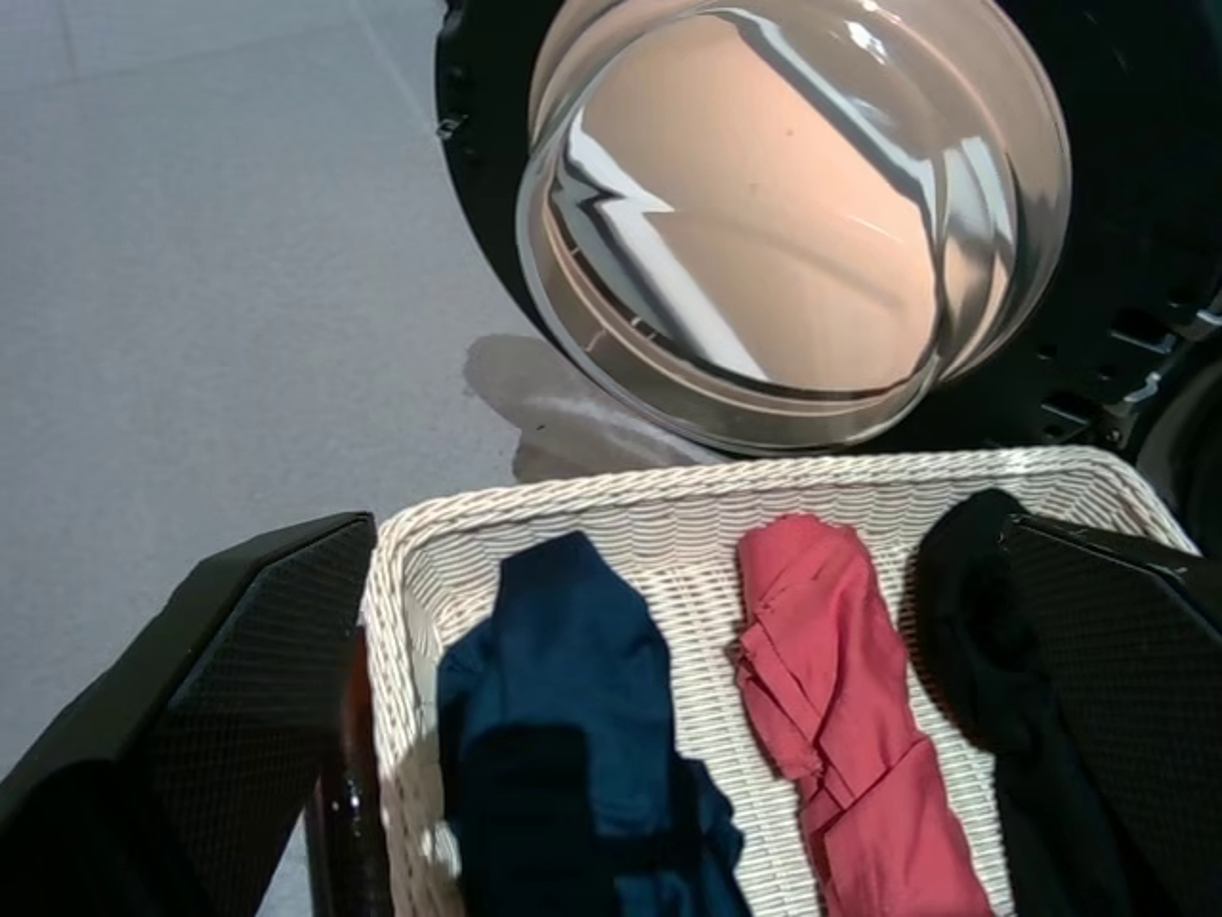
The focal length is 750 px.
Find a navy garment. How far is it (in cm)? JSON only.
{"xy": [579, 812], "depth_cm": 30.0}
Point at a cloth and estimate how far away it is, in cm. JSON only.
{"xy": [825, 660], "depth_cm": 37.3}
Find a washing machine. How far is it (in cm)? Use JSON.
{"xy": [804, 224], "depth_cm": 37.3}
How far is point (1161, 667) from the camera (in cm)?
7.8
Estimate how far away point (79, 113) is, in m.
1.04
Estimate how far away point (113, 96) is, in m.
1.06
